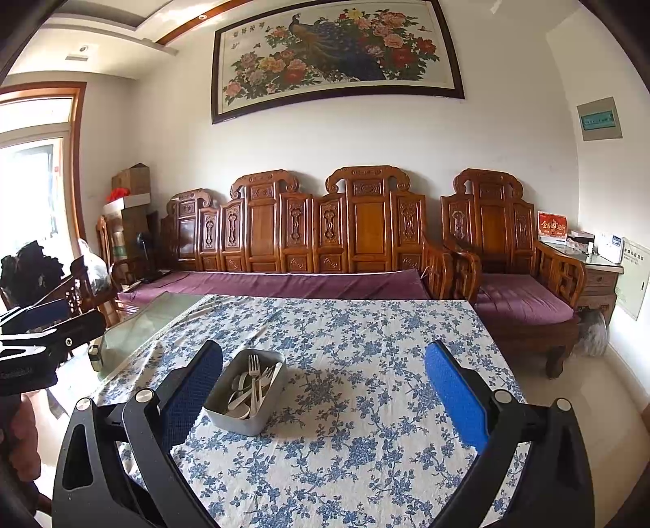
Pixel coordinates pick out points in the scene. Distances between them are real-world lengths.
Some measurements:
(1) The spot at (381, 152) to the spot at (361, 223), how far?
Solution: 47.4 centimetres.
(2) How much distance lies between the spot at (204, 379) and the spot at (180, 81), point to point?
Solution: 257.4 centimetres.
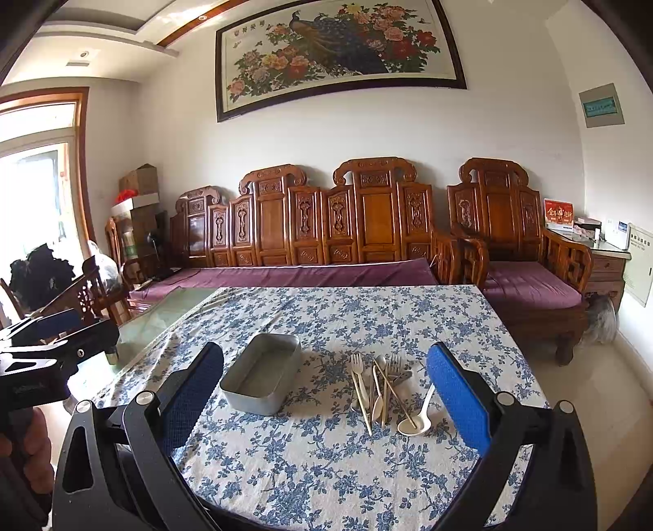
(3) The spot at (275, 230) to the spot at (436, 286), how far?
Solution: 115.6 centimetres.
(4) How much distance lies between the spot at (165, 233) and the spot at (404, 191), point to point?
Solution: 201.1 centimetres.
